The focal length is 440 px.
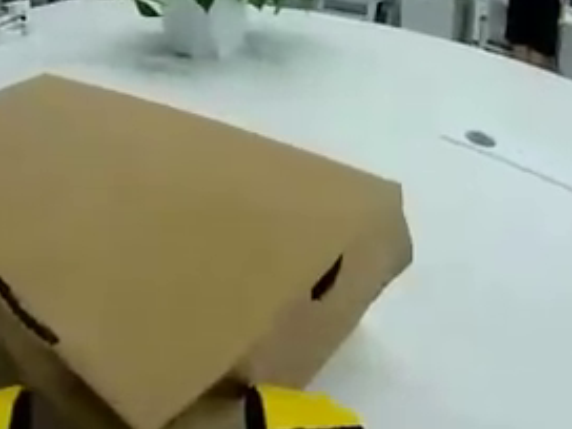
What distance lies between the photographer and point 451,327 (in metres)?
0.255

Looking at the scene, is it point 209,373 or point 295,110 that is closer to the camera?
point 209,373

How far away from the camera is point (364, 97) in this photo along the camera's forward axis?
0.567 metres

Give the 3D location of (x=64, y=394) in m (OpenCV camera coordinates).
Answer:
(-0.065, 0.058, 0.118)

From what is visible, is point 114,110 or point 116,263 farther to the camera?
point 114,110

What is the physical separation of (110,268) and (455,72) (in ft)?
2.423

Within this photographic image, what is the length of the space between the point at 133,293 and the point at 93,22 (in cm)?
113.7

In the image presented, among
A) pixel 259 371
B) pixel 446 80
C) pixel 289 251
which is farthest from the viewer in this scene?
pixel 446 80

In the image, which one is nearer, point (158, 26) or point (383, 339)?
point (383, 339)

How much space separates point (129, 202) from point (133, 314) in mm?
61

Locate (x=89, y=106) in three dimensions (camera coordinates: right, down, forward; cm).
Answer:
(-12.1, -6.9, 25.2)

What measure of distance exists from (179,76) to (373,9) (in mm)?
2870

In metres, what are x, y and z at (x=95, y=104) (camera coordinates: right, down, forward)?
(-0.117, -0.071, 0.255)

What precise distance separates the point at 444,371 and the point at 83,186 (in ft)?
0.692

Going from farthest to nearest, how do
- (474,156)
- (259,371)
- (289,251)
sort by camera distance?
(474,156)
(289,251)
(259,371)

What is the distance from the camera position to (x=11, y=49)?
2.601 feet

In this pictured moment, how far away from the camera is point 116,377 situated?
4.03 inches

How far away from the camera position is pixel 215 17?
0.646m

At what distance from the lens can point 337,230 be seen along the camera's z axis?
0.164 m

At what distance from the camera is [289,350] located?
13.8cm

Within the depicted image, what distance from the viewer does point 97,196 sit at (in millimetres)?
171

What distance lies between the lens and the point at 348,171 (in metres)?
0.200

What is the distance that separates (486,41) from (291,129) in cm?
287.1
